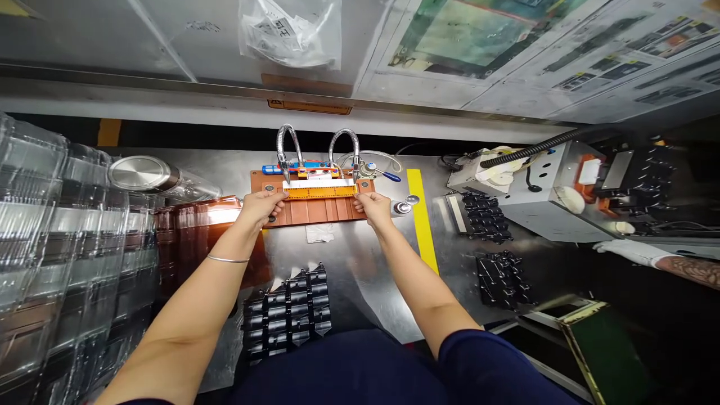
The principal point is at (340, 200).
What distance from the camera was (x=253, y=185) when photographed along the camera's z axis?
45.1 centimetres

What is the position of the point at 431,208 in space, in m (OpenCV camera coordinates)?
(0.300, 0.037, 0.585)

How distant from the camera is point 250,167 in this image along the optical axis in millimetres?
486

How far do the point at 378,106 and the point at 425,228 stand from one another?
0.461 meters

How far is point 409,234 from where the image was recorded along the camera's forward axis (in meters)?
0.554

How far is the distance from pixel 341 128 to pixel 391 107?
109 mm

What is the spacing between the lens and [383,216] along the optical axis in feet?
1.176

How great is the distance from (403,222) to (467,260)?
0.279 m

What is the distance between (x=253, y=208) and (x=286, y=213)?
0.098m

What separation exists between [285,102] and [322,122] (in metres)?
0.084

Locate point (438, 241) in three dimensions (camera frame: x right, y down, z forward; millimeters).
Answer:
(306, 173, 554)

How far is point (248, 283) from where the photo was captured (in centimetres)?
43.2

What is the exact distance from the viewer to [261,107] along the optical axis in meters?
0.314

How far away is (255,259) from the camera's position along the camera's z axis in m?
0.438

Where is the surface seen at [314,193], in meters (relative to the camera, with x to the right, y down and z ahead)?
(-0.059, -0.018, 0.396)

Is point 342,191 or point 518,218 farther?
point 518,218

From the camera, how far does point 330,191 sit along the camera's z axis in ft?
1.326

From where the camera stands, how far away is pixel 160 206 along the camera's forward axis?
0.399 meters

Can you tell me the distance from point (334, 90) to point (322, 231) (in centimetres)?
38.2
